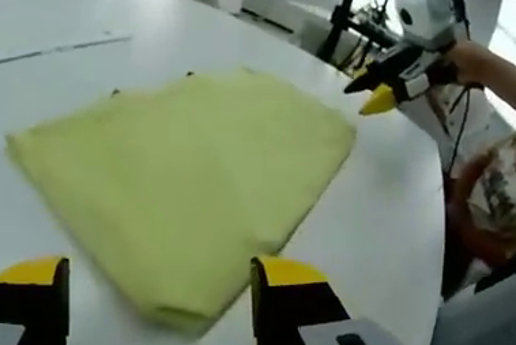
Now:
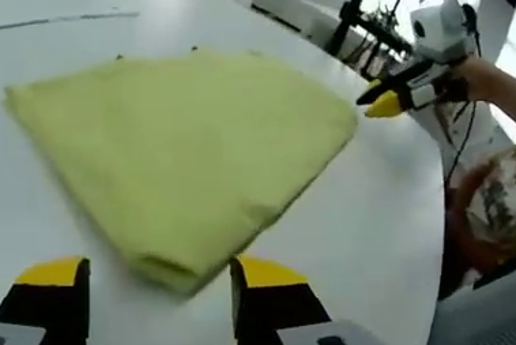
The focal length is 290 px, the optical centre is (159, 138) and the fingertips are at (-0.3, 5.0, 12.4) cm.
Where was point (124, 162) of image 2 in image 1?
[129, 209]
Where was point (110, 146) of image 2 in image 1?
[114, 192]
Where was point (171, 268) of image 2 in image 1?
[181, 314]
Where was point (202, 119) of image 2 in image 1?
[202, 153]
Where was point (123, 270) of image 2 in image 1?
[134, 316]
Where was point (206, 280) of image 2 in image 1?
[216, 318]
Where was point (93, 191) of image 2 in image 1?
[100, 239]
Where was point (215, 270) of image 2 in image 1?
[225, 306]
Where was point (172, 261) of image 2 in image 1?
[181, 307]
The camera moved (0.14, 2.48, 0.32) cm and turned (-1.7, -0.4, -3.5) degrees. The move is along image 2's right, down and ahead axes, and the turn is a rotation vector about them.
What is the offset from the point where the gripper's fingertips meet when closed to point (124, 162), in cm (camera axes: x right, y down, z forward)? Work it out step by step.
In image 1: (129, 209)
Lens distortion: small
Corrected for the turn = (129, 209) rotated by (1.7, 0.4, 3.5) degrees = (127, 198)
Shift in y = 198 - 162 = 36 px
Pixels from centre = 198 - 138 = 60 px
Depth = (focal length × move down - pixels from centre × move ahead) / shift = (290 × 2.48 - 60 × 0.32) / 36 = (719.2 - 19.2) / 36 = 700 / 36 = 19.4 cm
Right of the camera = (x - centre x) × depth / focal length = (124 - 159) × 19.4 / 290 = -2.3 cm
Down from the camera = (y - centre y) × depth / focal length = (162 - 138) × 19.4 / 290 = 1.6 cm
From the fingertips = (right, down, depth) - fingertips = (-2.3, 1.6, 19.4) - (-0.3, 5.0, 12.4) = (-2.0, -3.4, 7.0) cm
Between the fingers? no
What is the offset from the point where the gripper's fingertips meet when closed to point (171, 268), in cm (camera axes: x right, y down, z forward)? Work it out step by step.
In image 1: (181, 314)
Lens distortion: too large to triangulate
Estimated depth ≈ 13.4 cm
Right of the camera ≈ 0.6 cm
Down from the camera ≈ 6.5 cm
From the fingertips = (right, down, depth) - fingertips = (0.6, 6.5, 13.4) - (-0.3, 5.0, 12.4) = (0.9, 1.5, 1.0) cm
Between the fingers? maybe
